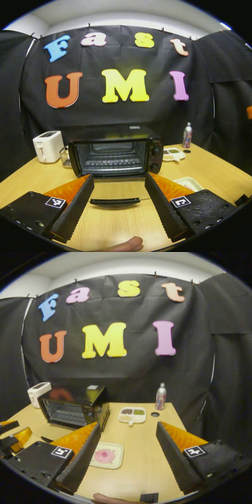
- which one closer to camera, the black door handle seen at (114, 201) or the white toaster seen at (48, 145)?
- The black door handle.
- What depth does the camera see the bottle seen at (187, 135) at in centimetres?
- ~61.0 centimetres.
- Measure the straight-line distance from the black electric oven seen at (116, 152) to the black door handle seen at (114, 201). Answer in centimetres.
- ~31.2 centimetres.
